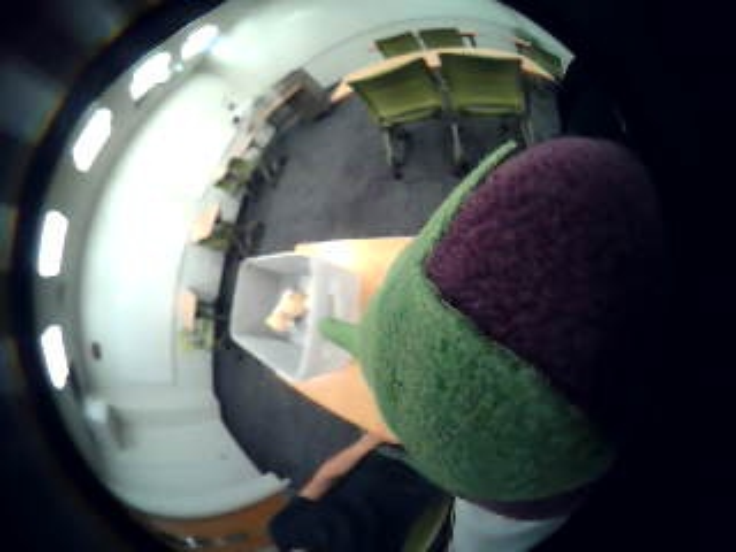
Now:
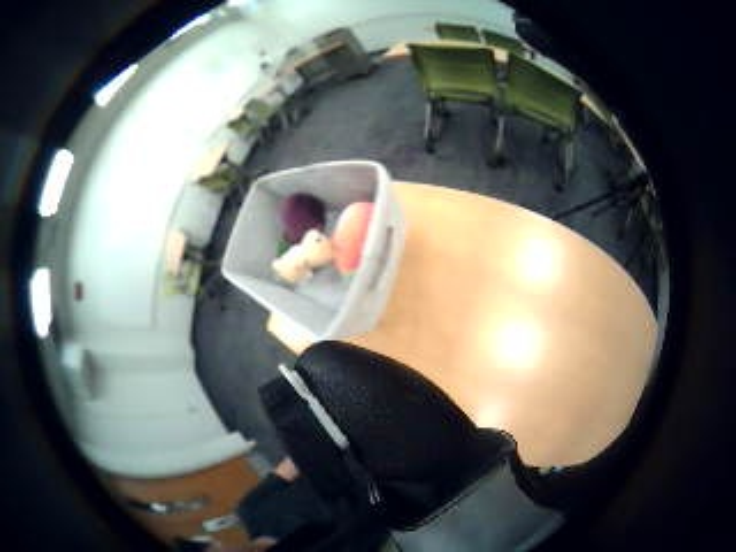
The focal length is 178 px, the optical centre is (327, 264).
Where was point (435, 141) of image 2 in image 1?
[401, 165]
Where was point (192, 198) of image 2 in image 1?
[195, 258]
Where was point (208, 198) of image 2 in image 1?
[210, 256]
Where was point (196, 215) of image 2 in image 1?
[202, 272]
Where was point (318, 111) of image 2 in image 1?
[294, 158]
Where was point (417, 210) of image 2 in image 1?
[365, 264]
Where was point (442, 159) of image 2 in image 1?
[409, 183]
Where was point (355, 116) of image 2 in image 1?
[327, 157]
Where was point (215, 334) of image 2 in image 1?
[236, 383]
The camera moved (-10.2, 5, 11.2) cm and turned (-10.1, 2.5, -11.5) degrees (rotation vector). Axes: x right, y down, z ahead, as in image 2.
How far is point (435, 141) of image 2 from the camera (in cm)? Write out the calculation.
In image 1: (401, 165)
Lens distortion: too large to triangulate
Depth ~ 109.8 cm
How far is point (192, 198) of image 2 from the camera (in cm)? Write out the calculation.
In image 1: (195, 258)
Lens distortion: too large to triangulate
Depth ~ 218.4 cm
